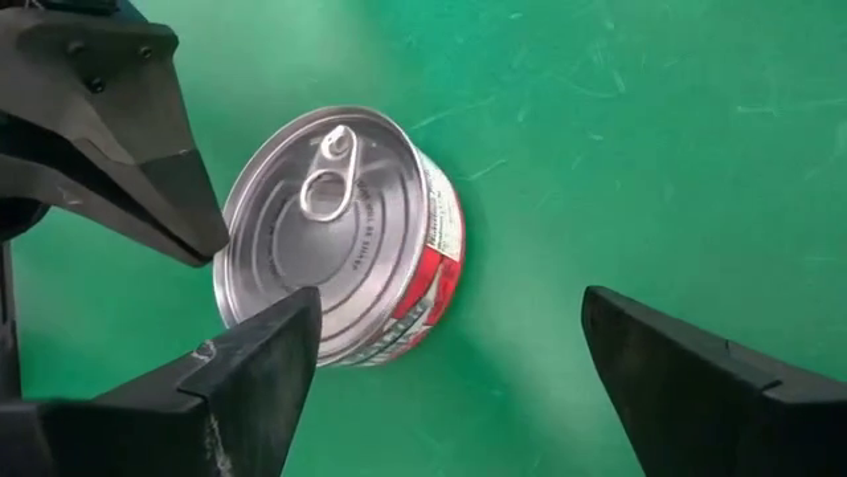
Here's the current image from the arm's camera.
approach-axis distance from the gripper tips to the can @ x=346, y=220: 1.4 in.
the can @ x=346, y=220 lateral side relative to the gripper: Left.
